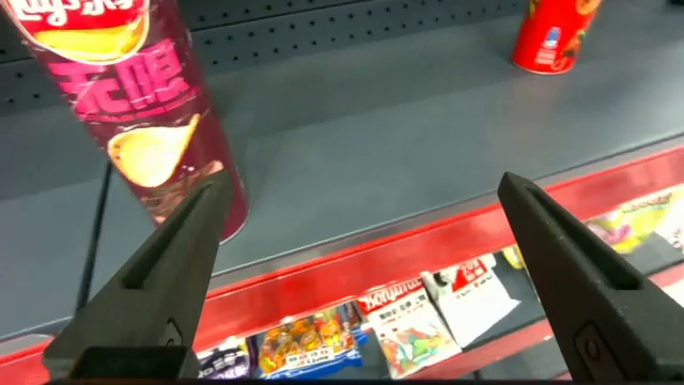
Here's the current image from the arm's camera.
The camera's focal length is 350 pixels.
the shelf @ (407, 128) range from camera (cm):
33
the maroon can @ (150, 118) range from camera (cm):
17
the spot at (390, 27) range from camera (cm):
47
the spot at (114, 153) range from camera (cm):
18
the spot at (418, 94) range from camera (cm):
37
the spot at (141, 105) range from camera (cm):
17
